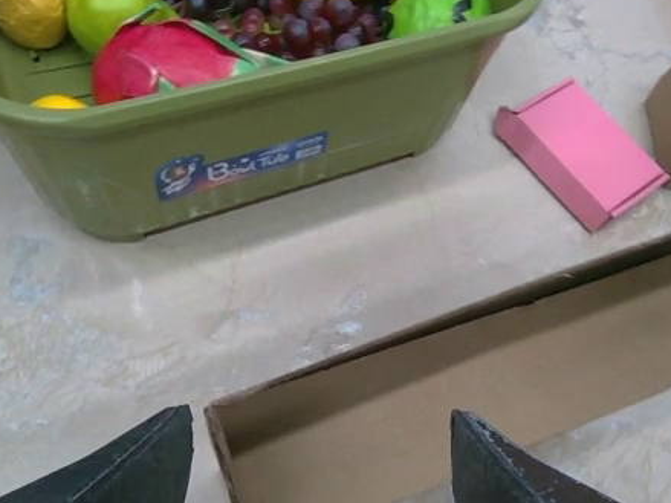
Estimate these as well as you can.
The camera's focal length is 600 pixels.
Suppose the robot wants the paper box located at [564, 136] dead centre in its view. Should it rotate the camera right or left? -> Right
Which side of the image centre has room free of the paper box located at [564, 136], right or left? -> Left
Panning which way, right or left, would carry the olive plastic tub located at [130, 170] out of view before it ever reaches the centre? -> Right
